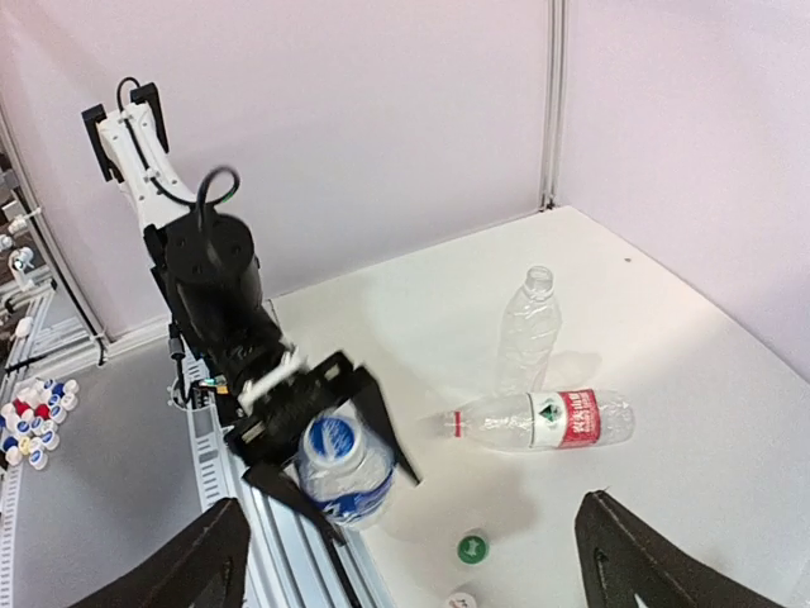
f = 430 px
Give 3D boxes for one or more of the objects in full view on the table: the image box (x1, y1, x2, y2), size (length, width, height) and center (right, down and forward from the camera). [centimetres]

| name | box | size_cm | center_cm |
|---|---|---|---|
| clear plastic bottle | [496, 266, 562, 394] | [5.9, 3.4, 20.4] | [13.6, 5.7, 47.4] |
| clear plastic bottle | [444, 389, 634, 451] | [23.2, 5.3, 6.0] | [16.5, 14.6, 47.7] |

